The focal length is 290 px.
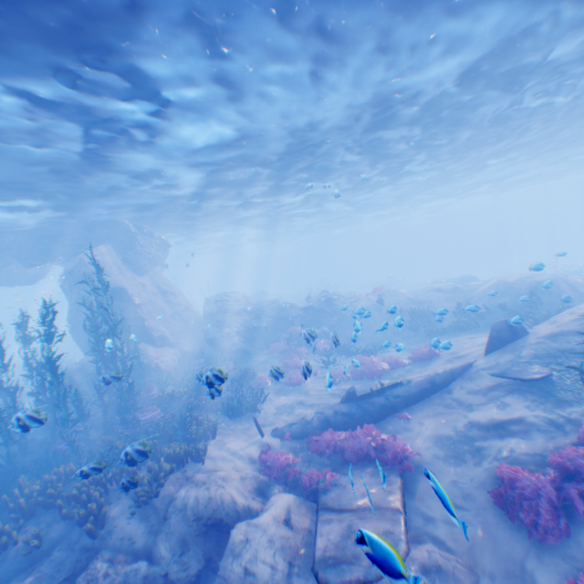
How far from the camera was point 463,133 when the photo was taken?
60.6ft

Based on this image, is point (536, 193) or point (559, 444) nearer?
point (559, 444)

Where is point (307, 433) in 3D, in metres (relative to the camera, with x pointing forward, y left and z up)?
(10.42, -0.57, -5.06)

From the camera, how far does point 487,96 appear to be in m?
14.1

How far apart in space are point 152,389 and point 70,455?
4143mm

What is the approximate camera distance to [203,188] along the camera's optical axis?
63.8ft

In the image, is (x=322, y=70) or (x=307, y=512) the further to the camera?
(x=322, y=70)

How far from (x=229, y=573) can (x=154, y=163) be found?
15962 mm

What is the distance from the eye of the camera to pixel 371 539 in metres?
2.70

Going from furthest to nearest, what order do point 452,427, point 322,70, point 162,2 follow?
point 322,70 → point 452,427 → point 162,2

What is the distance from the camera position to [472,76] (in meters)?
12.1

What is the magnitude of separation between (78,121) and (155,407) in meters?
11.4

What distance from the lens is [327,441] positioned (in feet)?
32.4

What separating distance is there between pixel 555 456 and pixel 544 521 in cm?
133

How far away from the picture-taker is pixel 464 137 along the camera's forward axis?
19.2 metres

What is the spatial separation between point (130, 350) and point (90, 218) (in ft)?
37.5

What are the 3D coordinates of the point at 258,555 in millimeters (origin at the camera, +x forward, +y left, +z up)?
(6648, 758, -5994)

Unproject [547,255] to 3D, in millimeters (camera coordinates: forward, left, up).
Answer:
(58938, -51478, 7459)

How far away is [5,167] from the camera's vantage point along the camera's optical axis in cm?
1229

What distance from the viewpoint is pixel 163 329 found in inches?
843

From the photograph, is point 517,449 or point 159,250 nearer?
point 517,449

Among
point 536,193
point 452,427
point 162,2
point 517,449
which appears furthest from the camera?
point 536,193

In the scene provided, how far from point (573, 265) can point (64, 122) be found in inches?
2153
